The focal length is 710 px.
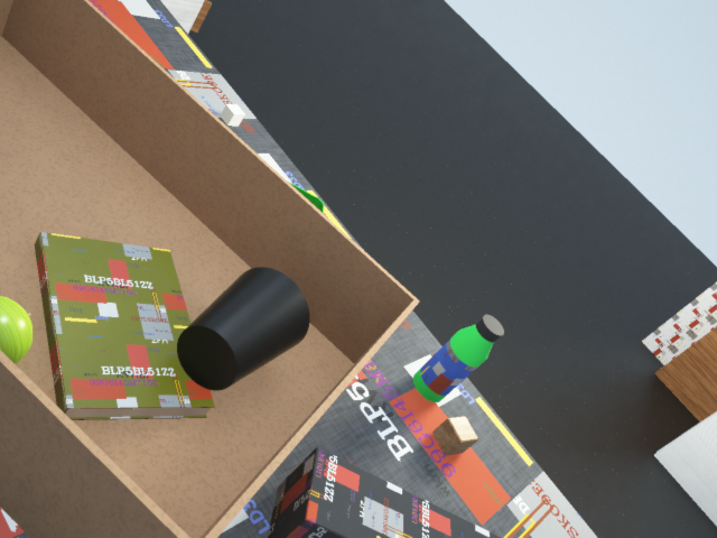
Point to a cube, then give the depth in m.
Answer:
[232, 114], 1.019 m

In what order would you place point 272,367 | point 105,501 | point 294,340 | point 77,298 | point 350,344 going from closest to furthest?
1. point 105,501
2. point 77,298
3. point 294,340
4. point 272,367
5. point 350,344

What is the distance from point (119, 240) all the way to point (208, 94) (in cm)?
39.6

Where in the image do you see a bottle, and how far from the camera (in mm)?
(457, 359), 817 mm

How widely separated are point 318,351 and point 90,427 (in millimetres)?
287

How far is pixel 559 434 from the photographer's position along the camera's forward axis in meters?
2.23

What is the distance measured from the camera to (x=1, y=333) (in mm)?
522

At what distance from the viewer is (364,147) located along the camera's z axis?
112.66 inches

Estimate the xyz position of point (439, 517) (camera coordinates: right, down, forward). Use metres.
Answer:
(0.072, 0.220, 0.631)

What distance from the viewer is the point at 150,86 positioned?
2.620 ft

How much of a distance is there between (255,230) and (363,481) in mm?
325

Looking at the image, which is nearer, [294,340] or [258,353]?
[258,353]

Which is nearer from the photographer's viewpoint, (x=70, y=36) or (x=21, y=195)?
(x=21, y=195)

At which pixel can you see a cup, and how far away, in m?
[244,328], 0.629 m

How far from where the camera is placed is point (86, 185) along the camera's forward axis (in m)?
0.77

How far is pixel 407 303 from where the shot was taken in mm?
762

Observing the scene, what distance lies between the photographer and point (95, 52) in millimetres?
813

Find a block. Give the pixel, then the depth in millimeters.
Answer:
[455, 435], 793 millimeters

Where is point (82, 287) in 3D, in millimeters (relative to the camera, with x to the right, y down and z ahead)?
(-252, 17, 643)

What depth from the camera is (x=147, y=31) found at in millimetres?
1083

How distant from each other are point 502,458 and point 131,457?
46.3 centimetres
